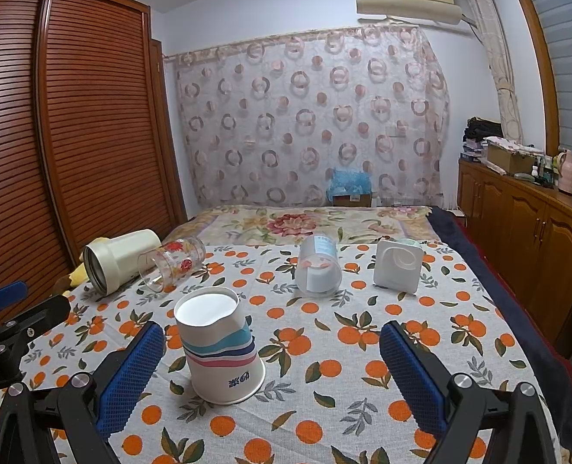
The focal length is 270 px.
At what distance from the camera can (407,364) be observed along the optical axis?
7.9cm

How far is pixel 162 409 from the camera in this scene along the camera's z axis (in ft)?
0.59

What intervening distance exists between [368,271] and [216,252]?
0.28m

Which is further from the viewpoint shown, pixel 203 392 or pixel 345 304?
pixel 345 304

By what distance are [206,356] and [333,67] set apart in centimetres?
224.1

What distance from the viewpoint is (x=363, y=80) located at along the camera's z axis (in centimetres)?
183.4

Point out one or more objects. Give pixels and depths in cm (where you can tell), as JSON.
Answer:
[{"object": "printed glass", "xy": [171, 263]}, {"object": "frosted plastic cup", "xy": [319, 268], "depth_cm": 32.4}, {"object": "white paper cup", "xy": [221, 344], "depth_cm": 17.8}, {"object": "orange-print cloth", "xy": [316, 434], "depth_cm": 15.7}, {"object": "cream tumbler", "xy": [117, 259], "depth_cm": 36.1}]

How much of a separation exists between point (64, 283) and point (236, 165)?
1.91 metres

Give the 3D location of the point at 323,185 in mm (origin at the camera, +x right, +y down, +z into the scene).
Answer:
(321, -391, 2226)

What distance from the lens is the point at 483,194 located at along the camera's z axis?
4.955 feet

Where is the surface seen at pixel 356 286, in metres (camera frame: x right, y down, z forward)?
(0.095, 0.072, 0.346)

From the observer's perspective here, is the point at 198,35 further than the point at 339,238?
Yes

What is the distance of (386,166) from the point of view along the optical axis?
2039 millimetres

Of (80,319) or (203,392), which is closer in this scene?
(203,392)

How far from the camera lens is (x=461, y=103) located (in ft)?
5.54

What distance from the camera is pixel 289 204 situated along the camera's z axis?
91.65 inches

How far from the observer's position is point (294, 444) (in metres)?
0.15

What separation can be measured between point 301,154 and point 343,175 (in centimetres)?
38.8
